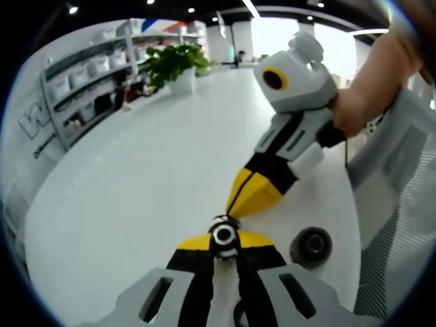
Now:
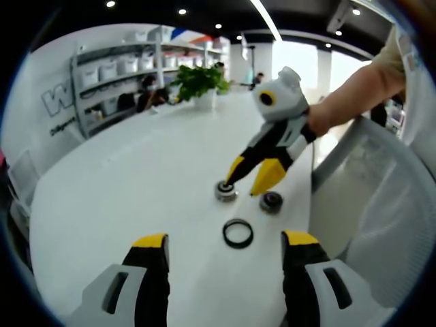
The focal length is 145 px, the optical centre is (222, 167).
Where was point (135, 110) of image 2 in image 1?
[113, 110]
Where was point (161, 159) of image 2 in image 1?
[125, 175]
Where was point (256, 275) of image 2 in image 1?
out of view
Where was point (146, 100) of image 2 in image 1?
[122, 98]
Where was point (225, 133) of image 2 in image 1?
[212, 120]
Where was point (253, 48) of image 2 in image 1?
[231, 26]
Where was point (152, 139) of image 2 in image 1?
[119, 144]
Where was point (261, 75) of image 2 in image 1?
[243, 53]
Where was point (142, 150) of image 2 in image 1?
[106, 163]
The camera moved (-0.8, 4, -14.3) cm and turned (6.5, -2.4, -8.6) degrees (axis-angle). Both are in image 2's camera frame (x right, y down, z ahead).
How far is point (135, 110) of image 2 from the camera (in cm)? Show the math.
Same point in image 1: (113, 110)
Lens distortion: too large to triangulate
Estimated depth ≈ 175.2 cm
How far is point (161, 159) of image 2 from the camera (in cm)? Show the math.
Same point in image 1: (125, 175)
Lens distortion: too large to triangulate
Estimated depth ≈ 38.8 cm
